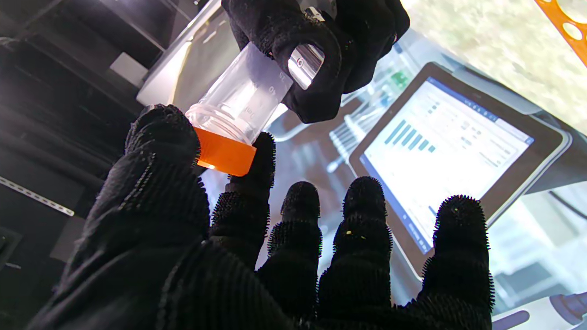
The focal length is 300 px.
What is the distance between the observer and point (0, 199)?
1749mm

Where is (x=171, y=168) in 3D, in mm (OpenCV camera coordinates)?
(-31, 1, 73)

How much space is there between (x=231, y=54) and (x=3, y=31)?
230.5 cm

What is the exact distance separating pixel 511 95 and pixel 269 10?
0.775 metres

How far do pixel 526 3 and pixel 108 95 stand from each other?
3179 millimetres

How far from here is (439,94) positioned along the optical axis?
0.809m

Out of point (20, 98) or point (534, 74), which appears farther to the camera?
point (20, 98)

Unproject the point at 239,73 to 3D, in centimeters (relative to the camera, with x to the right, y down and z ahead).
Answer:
(-2.4, -4.0, 12.8)

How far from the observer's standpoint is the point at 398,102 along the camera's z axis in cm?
87.1

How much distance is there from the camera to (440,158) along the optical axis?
2.336 ft

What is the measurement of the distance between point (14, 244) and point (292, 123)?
5.858ft

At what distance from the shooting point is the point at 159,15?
3908 millimetres

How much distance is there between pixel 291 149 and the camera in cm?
102.0

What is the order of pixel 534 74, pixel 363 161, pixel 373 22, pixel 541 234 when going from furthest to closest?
pixel 363 161 → pixel 541 234 → pixel 534 74 → pixel 373 22

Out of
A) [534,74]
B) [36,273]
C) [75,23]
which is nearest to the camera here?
[534,74]

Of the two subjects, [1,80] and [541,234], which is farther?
[1,80]

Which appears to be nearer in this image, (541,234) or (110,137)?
(541,234)

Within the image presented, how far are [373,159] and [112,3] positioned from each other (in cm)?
407.6

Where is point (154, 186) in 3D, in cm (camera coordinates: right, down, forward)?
(-3.3, 0.5, 6.9)

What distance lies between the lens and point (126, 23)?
3.386 meters

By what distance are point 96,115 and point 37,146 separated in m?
0.610

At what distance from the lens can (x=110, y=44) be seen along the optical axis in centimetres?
335.7

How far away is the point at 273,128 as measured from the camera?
1137 mm
